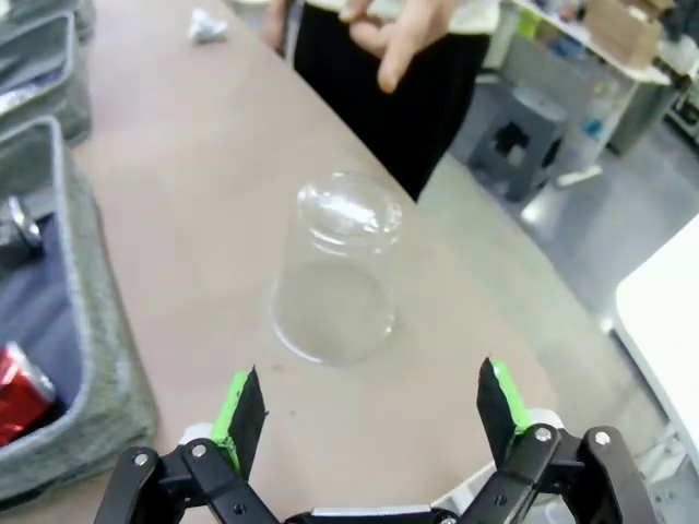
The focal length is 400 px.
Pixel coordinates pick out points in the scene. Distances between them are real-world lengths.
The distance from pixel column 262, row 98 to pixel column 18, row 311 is 14 in.
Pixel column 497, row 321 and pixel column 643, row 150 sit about 139 in from each other.
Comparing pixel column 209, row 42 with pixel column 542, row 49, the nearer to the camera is pixel column 209, row 42.
